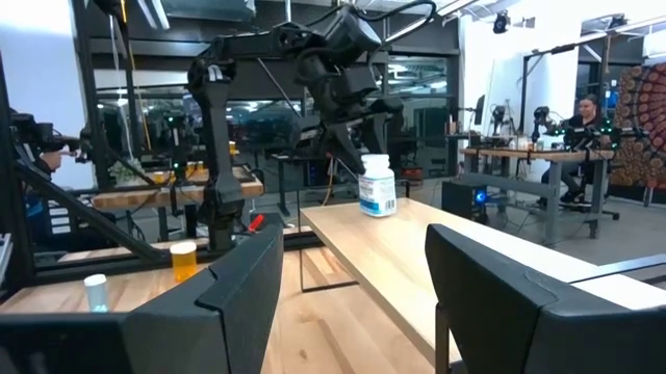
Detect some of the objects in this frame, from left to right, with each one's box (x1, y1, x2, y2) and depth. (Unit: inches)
1. wooden workbench: [0, 248, 434, 374], 18.3 in
2. clear bottle with white cap: [84, 274, 108, 313], 20.3 in
3. wooden workbench: [92, 166, 264, 210], 70.0 in
4. wooden workbench: [302, 198, 666, 366], 13.2 in
5. black computer tower: [441, 180, 487, 224], 131.8 in
6. wooden workbench: [460, 148, 614, 162], 109.7 in
7. black computer monitor: [473, 95, 485, 126], 174.0 in
8. red patterned tapestry: [611, 63, 666, 194], 140.5 in

